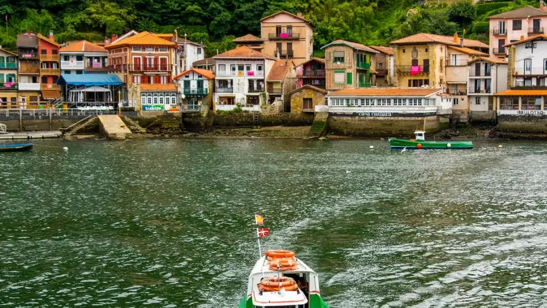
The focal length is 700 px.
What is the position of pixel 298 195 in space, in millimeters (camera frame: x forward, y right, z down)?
(42113, 1527, 2485)

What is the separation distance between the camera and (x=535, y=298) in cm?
2271

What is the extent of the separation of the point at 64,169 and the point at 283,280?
128 feet

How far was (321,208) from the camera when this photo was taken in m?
38.0

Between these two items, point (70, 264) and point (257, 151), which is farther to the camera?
point (257, 151)

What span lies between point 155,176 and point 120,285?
26.0 metres

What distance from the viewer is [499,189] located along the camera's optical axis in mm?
43252

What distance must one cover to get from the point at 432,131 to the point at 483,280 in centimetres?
5553

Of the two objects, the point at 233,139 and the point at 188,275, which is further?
the point at 233,139

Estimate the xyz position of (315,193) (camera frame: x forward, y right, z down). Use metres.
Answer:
(42.60, 2.57, 2.40)

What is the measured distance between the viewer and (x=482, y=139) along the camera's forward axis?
76.9 m

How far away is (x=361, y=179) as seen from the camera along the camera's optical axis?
4768 cm

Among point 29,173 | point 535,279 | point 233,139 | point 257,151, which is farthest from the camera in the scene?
point 233,139

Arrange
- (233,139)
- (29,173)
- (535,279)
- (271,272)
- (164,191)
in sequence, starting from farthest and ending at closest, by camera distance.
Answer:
1. (233,139)
2. (29,173)
3. (164,191)
4. (535,279)
5. (271,272)

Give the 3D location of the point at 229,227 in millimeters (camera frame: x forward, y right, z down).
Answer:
(33979, -2129, 3537)

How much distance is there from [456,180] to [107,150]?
116 feet

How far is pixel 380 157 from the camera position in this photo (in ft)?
201

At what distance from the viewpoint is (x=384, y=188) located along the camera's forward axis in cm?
4425

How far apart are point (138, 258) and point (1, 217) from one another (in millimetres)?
11980

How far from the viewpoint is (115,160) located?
60379 mm

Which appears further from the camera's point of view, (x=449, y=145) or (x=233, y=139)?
(x=233, y=139)

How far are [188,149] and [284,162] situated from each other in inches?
570

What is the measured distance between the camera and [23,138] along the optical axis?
7946 cm
